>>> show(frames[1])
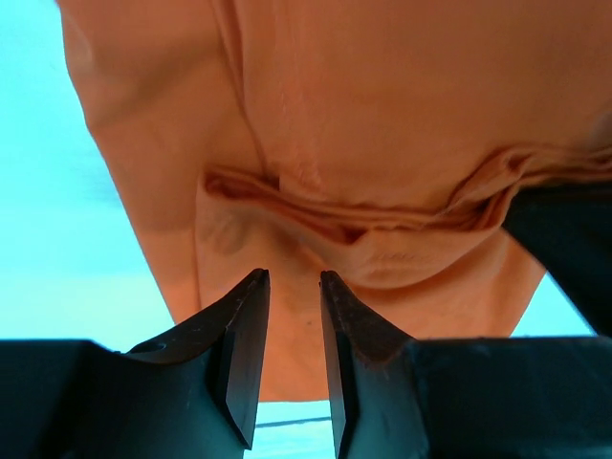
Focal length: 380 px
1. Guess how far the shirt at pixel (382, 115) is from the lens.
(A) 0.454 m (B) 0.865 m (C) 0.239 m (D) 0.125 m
D
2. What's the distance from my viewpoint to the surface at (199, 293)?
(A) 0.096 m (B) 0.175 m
B
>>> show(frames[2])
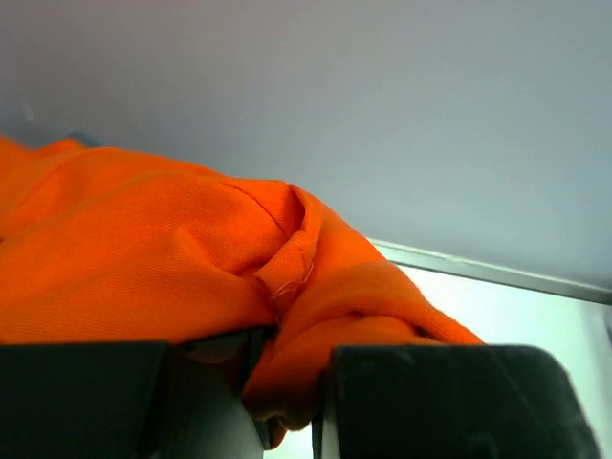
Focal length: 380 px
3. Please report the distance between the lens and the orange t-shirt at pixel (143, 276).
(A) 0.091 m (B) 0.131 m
A
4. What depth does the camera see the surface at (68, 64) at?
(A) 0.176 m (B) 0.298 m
B
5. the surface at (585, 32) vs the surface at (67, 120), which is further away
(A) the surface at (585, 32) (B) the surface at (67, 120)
B
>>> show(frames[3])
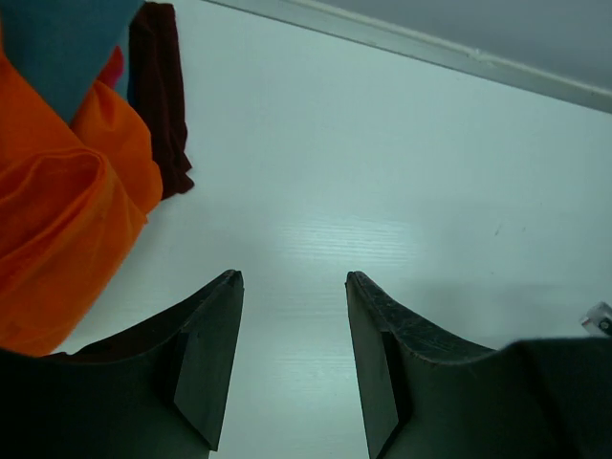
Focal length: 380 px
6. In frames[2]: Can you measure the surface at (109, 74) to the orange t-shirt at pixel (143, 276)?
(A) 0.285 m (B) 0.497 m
A
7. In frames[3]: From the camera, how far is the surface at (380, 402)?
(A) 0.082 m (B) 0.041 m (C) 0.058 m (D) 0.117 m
A
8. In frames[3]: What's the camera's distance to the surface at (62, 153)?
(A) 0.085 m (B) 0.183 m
B
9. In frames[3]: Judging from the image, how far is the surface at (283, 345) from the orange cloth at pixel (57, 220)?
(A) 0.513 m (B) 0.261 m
B
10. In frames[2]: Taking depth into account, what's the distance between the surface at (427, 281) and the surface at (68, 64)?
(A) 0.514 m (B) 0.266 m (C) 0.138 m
A
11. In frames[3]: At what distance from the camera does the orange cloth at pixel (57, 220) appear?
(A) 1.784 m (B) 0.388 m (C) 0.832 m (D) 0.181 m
D
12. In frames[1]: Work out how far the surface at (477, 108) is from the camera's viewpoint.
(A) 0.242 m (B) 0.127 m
B
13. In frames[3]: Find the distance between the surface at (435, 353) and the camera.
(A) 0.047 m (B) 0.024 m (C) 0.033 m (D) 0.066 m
D
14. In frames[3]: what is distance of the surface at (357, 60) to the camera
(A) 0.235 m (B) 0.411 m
B
